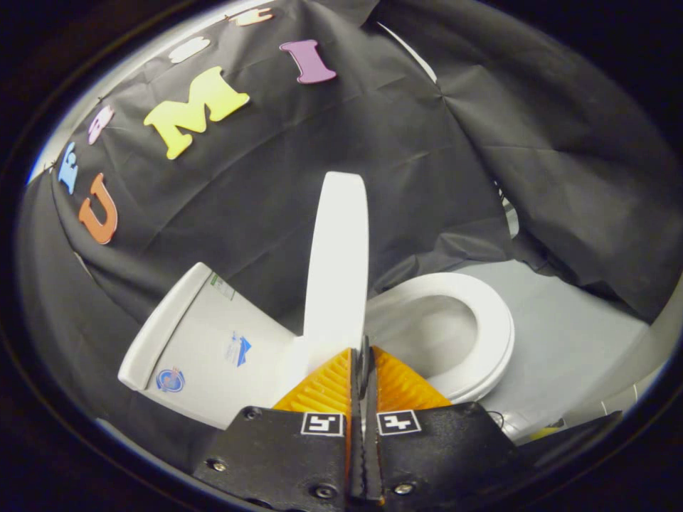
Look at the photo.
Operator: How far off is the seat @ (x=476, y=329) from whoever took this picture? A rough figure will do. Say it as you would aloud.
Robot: Three hundred forty-two millimetres
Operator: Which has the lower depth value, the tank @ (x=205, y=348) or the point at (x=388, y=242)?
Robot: The tank @ (x=205, y=348)
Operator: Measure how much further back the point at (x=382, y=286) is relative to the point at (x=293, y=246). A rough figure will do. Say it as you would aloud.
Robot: One hundred sixty-four millimetres
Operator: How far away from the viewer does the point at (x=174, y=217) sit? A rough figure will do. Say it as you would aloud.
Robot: Seven hundred sixty-one millimetres
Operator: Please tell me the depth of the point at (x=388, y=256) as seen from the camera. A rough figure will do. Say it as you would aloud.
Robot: One thousand one hundred two millimetres
